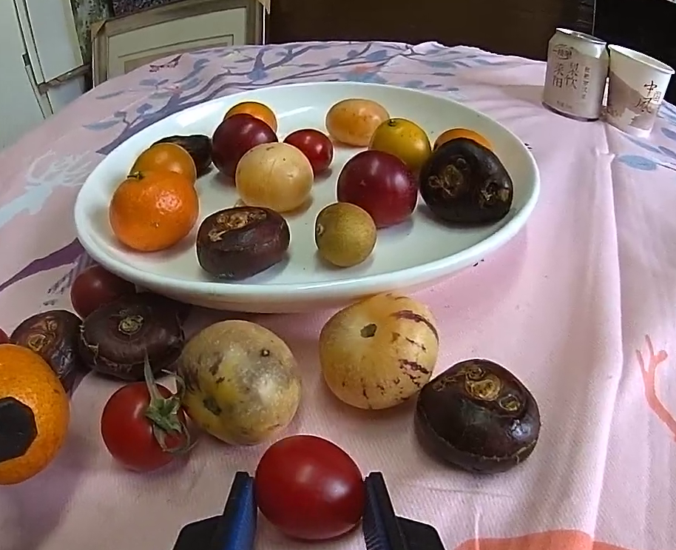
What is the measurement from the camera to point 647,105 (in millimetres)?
358

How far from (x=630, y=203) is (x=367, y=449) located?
255 mm

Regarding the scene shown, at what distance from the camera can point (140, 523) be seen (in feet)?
0.391

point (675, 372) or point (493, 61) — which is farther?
point (493, 61)

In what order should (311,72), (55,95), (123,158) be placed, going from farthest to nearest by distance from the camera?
(55,95), (311,72), (123,158)

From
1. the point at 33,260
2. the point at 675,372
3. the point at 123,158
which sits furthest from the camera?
the point at 123,158

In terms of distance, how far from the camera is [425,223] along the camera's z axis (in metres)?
0.230

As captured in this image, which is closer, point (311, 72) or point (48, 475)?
point (48, 475)

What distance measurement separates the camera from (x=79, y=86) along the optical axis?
1.359m

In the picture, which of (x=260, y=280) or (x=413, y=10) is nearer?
(x=260, y=280)

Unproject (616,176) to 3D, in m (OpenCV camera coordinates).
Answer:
(0.210, -0.086, 0.298)

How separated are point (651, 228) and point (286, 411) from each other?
0.254 meters

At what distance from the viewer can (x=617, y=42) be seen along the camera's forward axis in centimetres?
85.0

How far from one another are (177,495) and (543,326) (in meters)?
0.158

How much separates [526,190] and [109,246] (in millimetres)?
203

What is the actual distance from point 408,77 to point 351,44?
18.2 centimetres

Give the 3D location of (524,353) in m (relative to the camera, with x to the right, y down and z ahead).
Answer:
(0.075, 0.029, 0.171)

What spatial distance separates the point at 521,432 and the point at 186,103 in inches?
18.19

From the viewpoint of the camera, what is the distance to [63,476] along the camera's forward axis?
132mm

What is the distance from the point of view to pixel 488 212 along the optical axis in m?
0.210

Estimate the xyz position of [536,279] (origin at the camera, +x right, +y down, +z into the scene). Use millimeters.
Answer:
(96, -1, 207)

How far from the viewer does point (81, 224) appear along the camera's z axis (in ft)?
0.652

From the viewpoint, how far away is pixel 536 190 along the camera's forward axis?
0.201 metres
